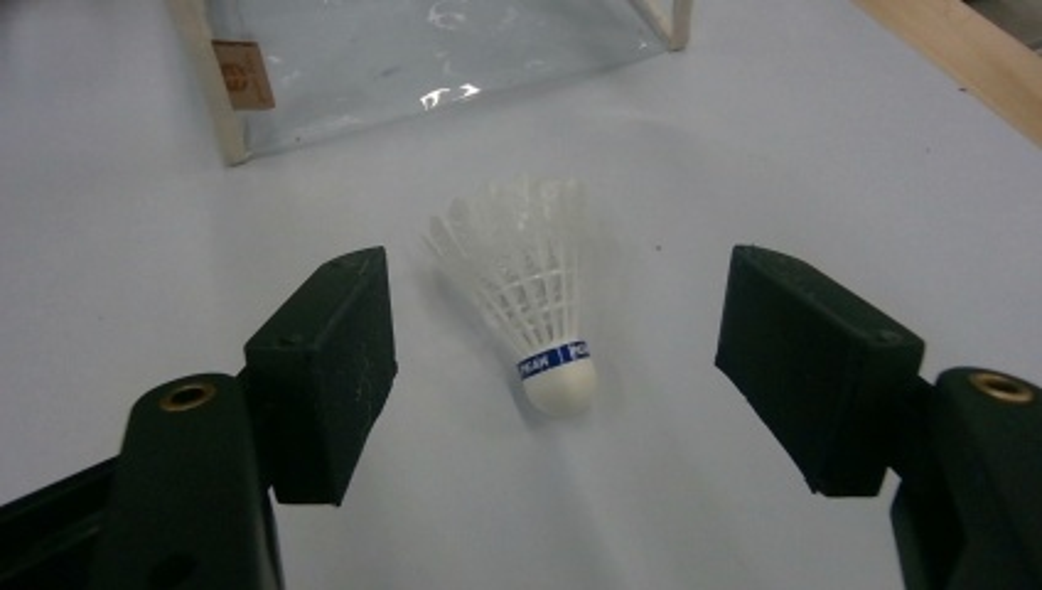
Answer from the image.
**Someone faces the lens and wants the shuttlecock. Starting from the small brown tag @ [239, 60], which way should they reach, their right or left?**
Left.

**The small brown tag @ [239, 60] would fall on which page of a book spread, right or left, if the image is printed mirrored?**
Right.

